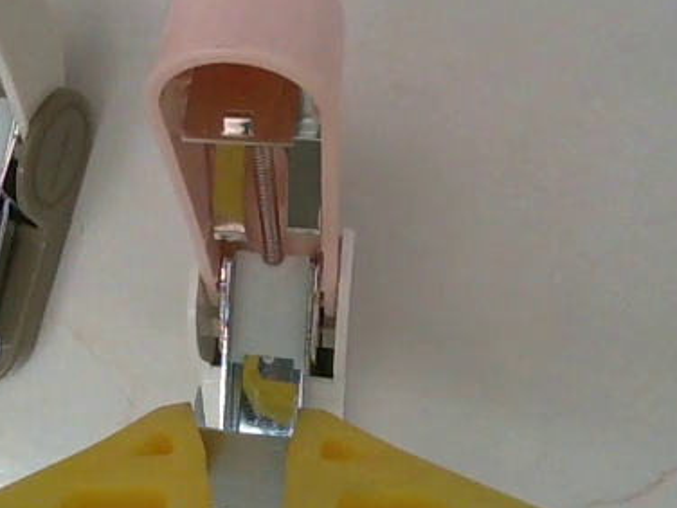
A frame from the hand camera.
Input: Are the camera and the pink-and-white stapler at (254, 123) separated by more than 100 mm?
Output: nope
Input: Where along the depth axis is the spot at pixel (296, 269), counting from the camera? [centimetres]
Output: 11.9 cm
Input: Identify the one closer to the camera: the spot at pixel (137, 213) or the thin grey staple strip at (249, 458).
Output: the thin grey staple strip at (249, 458)
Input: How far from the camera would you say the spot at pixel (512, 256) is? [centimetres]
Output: 14.0 cm
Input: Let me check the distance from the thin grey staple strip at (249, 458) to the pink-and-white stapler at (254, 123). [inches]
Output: 1.7 in
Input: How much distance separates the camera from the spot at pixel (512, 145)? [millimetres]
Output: 139 mm
